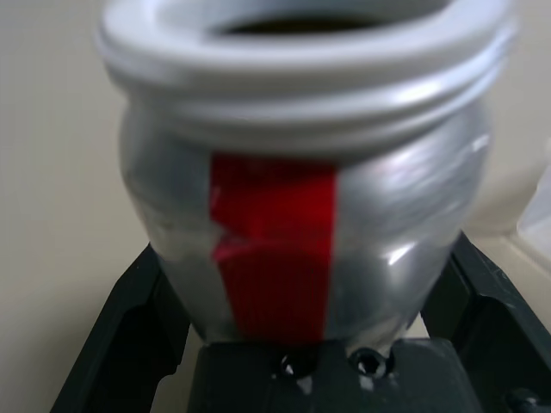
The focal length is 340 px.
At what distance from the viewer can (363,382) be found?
55 mm

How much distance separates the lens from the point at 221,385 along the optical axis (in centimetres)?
5.7

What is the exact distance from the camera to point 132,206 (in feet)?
0.548

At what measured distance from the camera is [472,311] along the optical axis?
75 millimetres

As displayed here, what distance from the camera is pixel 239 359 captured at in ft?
0.201

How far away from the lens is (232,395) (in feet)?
0.181

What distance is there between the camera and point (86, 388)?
6.2 centimetres
